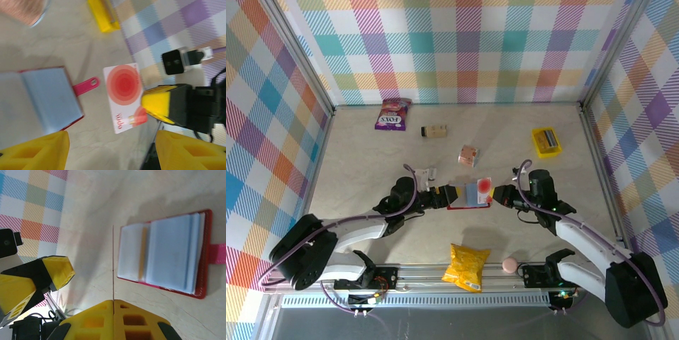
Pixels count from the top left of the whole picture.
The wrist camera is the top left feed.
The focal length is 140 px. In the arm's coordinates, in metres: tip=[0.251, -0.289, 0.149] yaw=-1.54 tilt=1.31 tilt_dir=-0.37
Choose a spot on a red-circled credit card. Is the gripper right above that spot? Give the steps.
Red-circled credit card: pixel (124, 96)
Spot straight below the gripper: (12, 158)
Offset right in the picture ≈ 0.059 m
Offset up in the picture ≈ 0.070 m
Picture right, in the arm's axes = (cos(yaw), sin(yaw)) = (cos(-1.54), sin(-1.54)) = (0.031, -1.000)
Picture up, in the arm's axes = (-sin(yaw), cos(yaw)) = (1.000, 0.031)
Move = offset right × picture right + offset up × picture up = 0.059 × (0.031, -1.000) + 0.070 × (1.000, 0.031) = (0.072, -0.057) m
Target = tip + move = (0.251, -0.289) + (0.072, -0.057) = (0.323, -0.346) m
Distance to move = √(0.072² + (-0.057)²) = 0.092 m
Lined up (within 0.02 m)? 0.092 ≥ 0.02, so no
